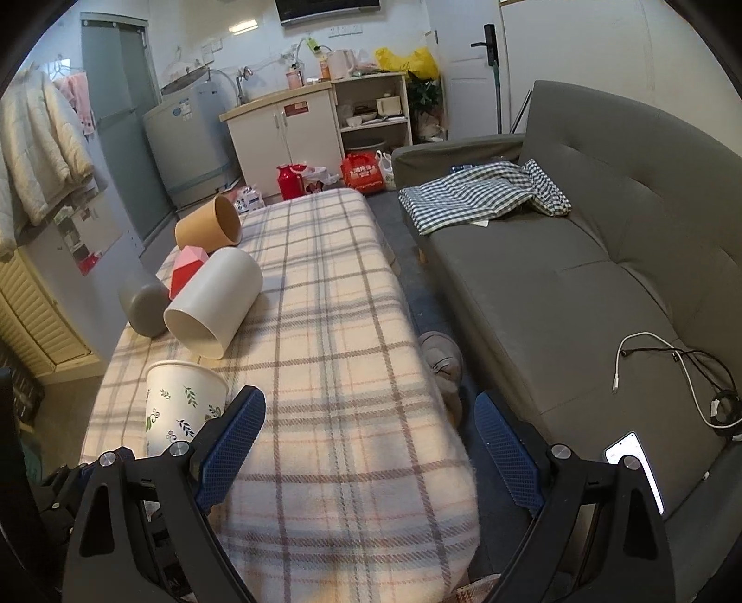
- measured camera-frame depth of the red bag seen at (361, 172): 166 centimetres
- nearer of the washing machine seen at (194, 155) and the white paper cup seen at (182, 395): the white paper cup
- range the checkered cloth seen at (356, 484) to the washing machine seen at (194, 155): 203 centimetres
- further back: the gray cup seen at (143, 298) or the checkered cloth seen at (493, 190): the checkered cloth
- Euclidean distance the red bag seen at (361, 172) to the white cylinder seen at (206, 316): 169 centimetres
